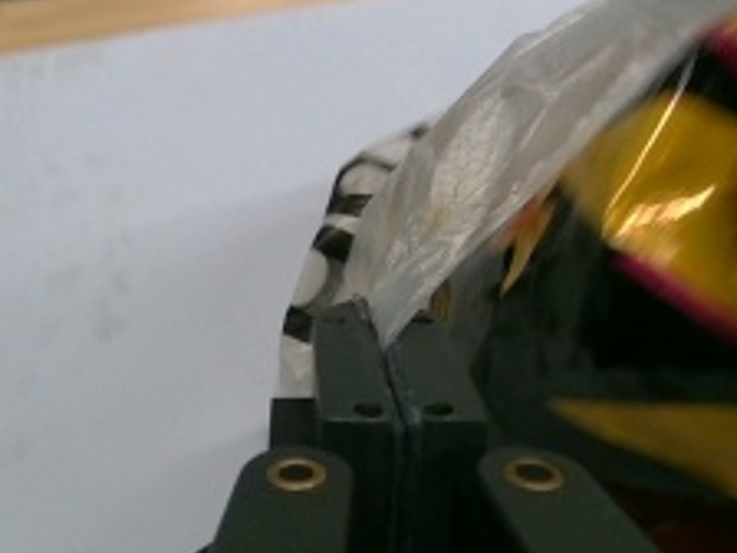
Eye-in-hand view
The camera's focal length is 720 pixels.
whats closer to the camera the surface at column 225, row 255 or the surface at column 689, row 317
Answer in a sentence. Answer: For the surface at column 225, row 255 versus the surface at column 689, row 317, closer to the camera is the surface at column 689, row 317.
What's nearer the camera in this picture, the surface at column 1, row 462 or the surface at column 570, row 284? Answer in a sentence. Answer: Of the surface at column 1, row 462 and the surface at column 570, row 284, the shallower in depth is the surface at column 570, row 284.
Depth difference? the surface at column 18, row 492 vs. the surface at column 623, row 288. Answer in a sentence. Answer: Seen from the camera, the surface at column 18, row 492 lies further off than the surface at column 623, row 288 by about 113 millimetres.
